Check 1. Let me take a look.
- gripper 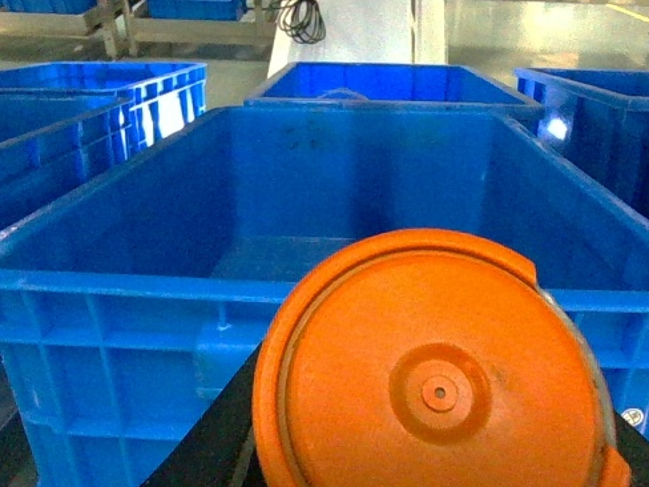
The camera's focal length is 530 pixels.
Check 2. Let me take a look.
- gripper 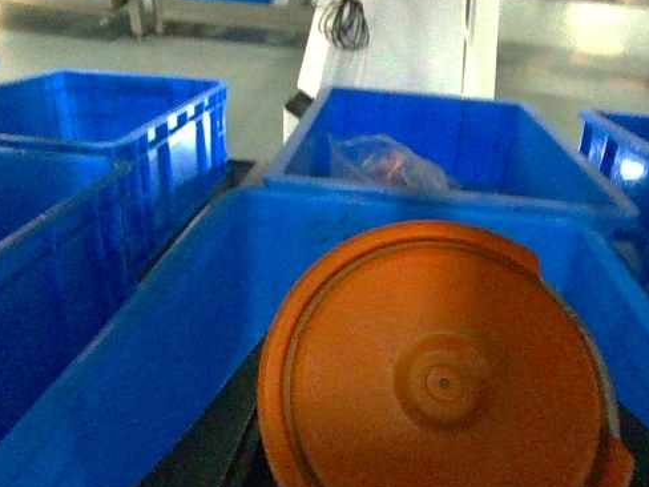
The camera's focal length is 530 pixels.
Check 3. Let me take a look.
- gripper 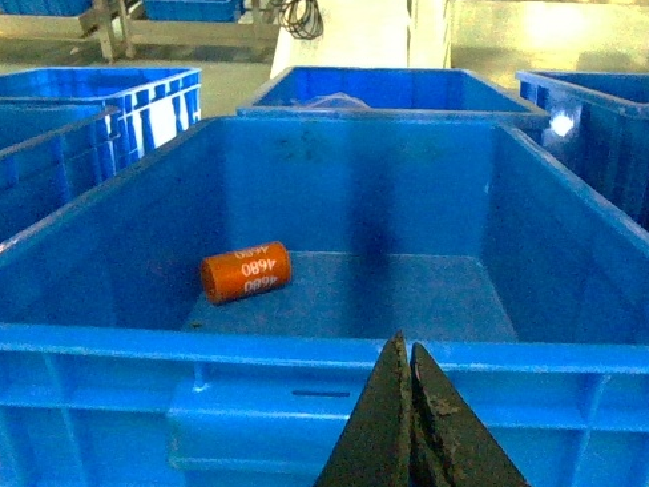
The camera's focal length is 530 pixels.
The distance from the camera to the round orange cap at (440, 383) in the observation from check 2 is 6.4 centimetres.
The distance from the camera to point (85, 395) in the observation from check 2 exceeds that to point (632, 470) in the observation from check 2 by 19.6 centimetres.
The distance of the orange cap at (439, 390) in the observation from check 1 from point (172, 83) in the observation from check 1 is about 89.1 centimetres.
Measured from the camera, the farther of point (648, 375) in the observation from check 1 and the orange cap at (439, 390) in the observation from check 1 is point (648, 375) in the observation from check 1.
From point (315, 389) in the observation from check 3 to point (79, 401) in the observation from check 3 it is 8.7 centimetres.
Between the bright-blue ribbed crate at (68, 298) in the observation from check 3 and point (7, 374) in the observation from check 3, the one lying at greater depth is the bright-blue ribbed crate at (68, 298) in the observation from check 3.
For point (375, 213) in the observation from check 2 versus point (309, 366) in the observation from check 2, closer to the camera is point (309, 366) in the observation from check 2.
